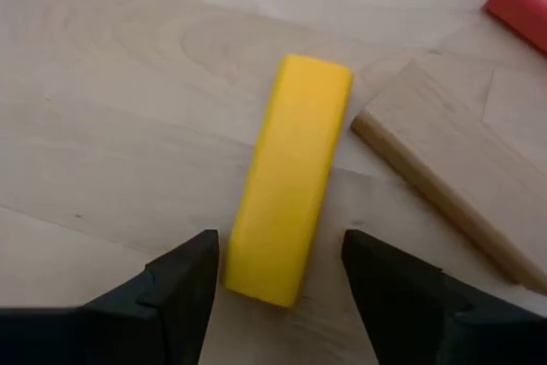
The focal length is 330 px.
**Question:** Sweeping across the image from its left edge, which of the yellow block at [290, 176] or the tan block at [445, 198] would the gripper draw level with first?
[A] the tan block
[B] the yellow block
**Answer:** [B]

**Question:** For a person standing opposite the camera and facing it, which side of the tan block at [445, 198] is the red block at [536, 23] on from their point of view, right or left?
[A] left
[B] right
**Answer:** [A]

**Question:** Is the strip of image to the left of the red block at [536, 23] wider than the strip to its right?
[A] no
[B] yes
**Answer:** [B]

